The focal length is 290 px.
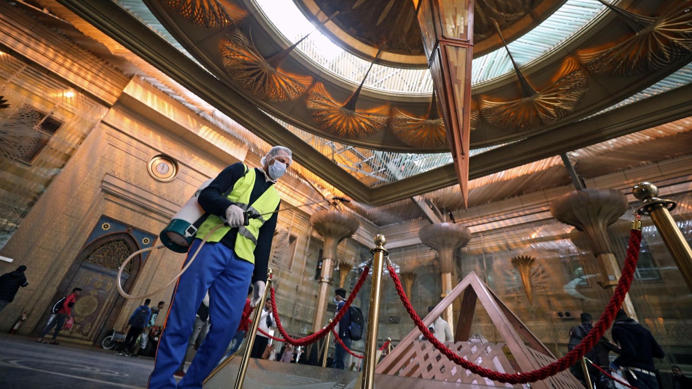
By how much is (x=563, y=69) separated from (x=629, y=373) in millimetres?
3926

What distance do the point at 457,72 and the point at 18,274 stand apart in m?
6.87

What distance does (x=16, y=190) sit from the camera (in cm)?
544

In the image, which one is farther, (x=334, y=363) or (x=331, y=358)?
(x=331, y=358)

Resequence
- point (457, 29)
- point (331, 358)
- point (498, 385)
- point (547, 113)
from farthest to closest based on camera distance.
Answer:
point (331, 358)
point (547, 113)
point (457, 29)
point (498, 385)

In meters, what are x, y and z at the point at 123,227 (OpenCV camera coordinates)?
(-5.15, 0.77, 6.68)

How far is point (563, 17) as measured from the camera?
407cm

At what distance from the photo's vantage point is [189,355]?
5832 millimetres

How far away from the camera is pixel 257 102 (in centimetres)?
504

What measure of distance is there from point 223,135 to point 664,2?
882 cm

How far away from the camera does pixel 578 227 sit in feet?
21.0

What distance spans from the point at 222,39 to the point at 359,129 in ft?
8.64

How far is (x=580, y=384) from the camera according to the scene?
87.9 inches

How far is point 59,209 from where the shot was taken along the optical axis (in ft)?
19.1

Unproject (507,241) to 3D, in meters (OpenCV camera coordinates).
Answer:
(4.49, 1.31, 8.03)

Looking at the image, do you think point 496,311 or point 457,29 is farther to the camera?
point 457,29

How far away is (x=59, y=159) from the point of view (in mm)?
5988

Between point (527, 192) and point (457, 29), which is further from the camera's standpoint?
point (527, 192)

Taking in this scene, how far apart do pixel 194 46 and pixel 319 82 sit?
1936mm

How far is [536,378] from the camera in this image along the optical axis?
4.35 ft

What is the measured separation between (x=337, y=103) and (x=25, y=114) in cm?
623

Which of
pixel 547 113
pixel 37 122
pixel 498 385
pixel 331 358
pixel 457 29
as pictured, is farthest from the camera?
pixel 331 358

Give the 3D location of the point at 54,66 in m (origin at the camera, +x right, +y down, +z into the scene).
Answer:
(-6.25, -2.74, 6.18)
